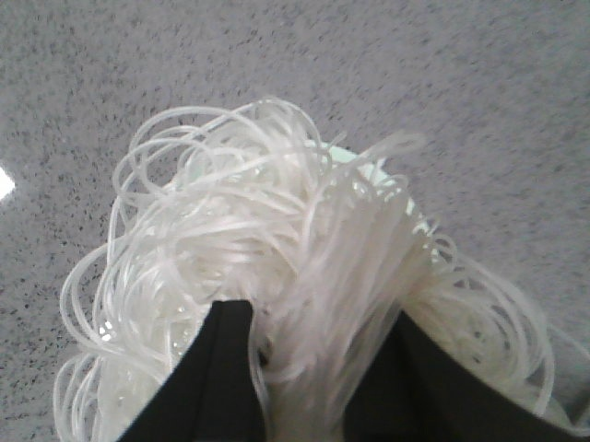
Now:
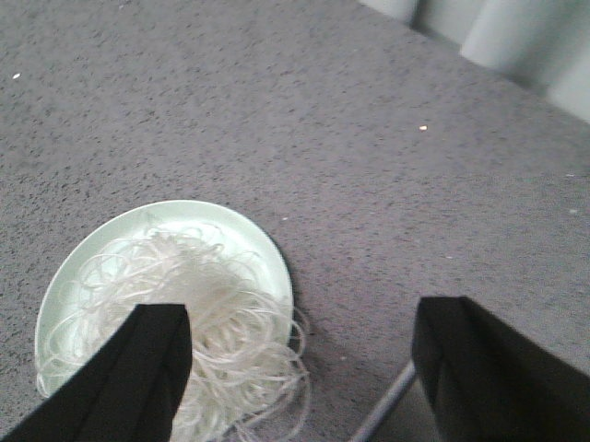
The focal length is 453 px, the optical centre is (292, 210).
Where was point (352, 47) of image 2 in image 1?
out of view
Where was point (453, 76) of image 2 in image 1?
out of view
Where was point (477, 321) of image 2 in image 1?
on the gripper
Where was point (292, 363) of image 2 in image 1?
hidden
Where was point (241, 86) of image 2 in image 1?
out of view
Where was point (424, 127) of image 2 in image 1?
out of view
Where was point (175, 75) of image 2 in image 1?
out of view
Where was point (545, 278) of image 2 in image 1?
out of view
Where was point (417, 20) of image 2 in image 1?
out of view
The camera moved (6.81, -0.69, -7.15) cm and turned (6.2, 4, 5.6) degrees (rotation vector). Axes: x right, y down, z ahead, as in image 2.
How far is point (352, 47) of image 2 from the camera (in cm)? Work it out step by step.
Match in image 1: out of view, so can't triangulate
Depth ≈ 48.3 cm
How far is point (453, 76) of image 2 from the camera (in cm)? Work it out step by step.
Match in image 1: out of view, so can't triangulate
Depth ≈ 46.8 cm
